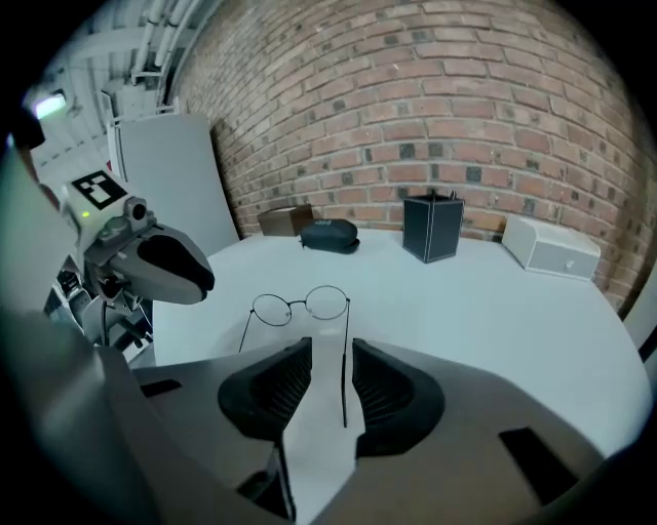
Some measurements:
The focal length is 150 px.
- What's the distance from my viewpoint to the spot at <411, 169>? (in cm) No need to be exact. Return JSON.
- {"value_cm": 36}
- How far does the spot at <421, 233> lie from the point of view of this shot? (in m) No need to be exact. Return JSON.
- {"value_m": 0.27}
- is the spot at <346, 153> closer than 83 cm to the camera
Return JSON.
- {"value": true}
